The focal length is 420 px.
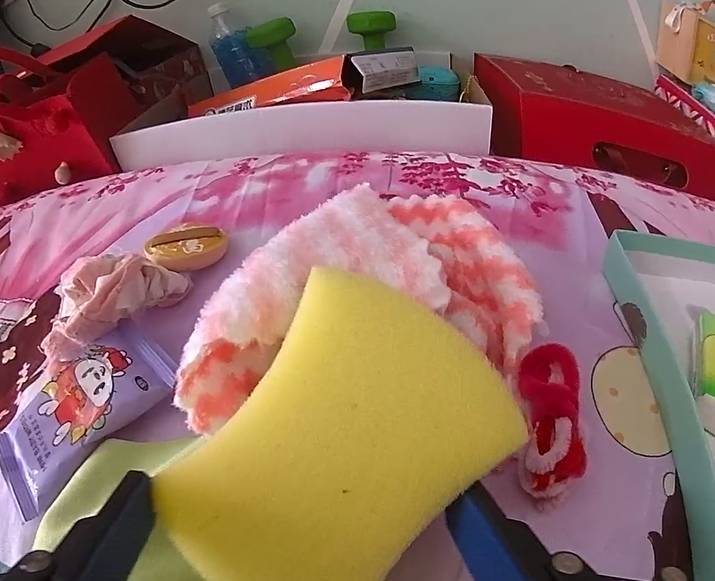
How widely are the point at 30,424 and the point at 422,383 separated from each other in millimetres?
181

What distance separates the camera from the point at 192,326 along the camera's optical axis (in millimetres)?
211

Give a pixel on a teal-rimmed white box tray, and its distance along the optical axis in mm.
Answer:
(650, 317), 175 mm

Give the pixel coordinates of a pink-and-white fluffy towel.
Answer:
[358, 263]

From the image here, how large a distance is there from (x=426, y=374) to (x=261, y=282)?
61mm

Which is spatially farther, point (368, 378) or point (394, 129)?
point (394, 129)

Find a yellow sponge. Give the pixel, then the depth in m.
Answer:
(338, 425), 0.097 m

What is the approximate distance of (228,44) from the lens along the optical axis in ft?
1.791

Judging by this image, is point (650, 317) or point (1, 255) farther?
point (1, 255)

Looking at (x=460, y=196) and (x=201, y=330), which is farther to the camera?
(x=460, y=196)

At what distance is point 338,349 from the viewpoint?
0.340 ft

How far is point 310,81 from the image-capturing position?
369 mm

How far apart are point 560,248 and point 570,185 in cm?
9.7

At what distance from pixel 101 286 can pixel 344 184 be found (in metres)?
0.199

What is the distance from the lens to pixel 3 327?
8.68 inches

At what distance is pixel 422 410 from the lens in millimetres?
100

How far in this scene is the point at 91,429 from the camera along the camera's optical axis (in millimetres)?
143

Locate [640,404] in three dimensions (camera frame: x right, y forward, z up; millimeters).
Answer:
(141, 165, -47)

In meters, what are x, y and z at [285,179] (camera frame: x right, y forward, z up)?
(-0.056, 0.328, 0.091)

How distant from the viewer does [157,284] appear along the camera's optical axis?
206 millimetres
